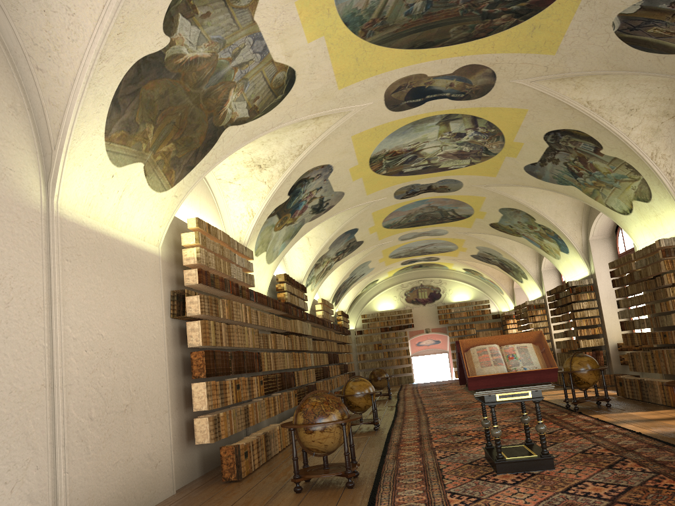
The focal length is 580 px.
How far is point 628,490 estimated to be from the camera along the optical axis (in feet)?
22.0

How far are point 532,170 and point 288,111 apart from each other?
921 cm

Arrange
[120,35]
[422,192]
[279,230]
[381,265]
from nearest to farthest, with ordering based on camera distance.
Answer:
[120,35] → [279,230] → [422,192] → [381,265]

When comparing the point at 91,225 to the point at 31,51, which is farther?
the point at 91,225

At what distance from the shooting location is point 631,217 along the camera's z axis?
1634 cm

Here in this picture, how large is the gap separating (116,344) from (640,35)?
32.5 ft

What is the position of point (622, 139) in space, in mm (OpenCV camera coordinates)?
(6602, -2904, 13534)

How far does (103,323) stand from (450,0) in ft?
24.4

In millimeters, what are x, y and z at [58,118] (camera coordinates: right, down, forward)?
(-3422, -1800, 7181)

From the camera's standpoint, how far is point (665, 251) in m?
13.4

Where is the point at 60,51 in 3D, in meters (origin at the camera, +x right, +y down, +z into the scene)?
(-3.28, -2.53, 6.91)

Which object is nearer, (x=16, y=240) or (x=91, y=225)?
(x=16, y=240)

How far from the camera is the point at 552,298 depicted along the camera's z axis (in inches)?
941

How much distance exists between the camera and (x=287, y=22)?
352 inches

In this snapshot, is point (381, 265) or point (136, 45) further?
point (381, 265)

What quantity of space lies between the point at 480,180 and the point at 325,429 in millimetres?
13023

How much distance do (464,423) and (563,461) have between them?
19.3 ft

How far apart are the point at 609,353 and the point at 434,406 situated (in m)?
6.67

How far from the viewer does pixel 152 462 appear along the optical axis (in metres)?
9.02

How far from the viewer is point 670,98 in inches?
496

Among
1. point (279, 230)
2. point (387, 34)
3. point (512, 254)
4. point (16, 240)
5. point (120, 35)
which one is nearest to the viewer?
point (16, 240)

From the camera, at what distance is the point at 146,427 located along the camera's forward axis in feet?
29.4

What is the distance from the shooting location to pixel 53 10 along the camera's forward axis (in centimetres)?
667
